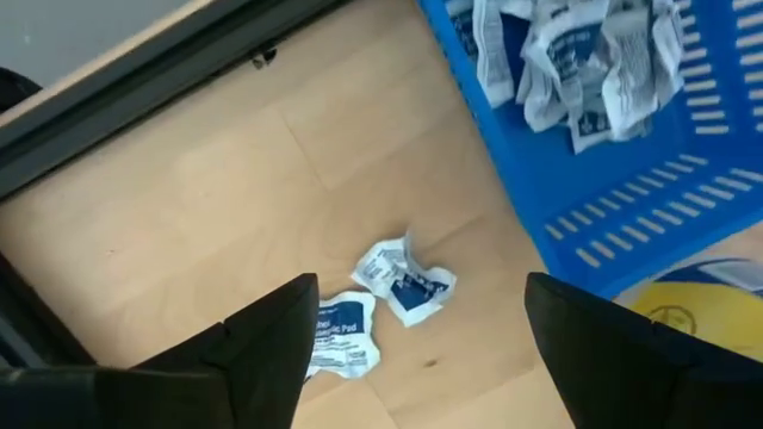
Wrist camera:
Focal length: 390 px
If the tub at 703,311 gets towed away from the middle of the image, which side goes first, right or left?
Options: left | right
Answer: right
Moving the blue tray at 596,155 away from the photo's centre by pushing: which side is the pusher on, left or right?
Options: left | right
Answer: left
